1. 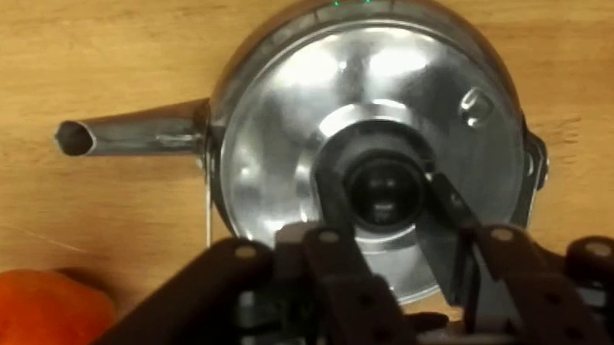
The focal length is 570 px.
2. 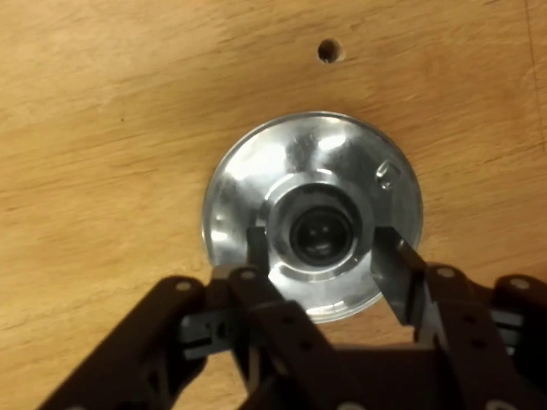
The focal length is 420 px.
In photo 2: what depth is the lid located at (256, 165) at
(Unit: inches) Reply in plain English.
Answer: Its depth is about 6.7 inches.
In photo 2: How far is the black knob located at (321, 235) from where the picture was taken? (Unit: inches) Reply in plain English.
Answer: 6.4 inches, roughly.
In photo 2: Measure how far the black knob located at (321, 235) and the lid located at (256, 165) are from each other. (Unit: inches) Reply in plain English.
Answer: It's about 1.5 inches.
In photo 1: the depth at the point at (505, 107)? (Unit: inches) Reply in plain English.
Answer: Roughly 6.8 inches.
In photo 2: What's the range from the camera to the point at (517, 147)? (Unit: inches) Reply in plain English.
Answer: 7.4 inches or so.
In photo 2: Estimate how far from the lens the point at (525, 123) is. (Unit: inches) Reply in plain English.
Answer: Approximately 7.3 inches.
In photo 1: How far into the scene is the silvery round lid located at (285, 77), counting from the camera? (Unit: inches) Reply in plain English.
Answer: Around 6.6 inches.
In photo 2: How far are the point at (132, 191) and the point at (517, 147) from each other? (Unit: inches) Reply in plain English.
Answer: roughly 6.7 inches
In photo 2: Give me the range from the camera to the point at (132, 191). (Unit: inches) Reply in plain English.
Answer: Approximately 7.3 inches.
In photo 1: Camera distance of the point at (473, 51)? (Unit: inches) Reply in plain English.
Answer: Its depth is about 6.7 inches.
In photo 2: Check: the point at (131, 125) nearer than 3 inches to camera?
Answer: No.
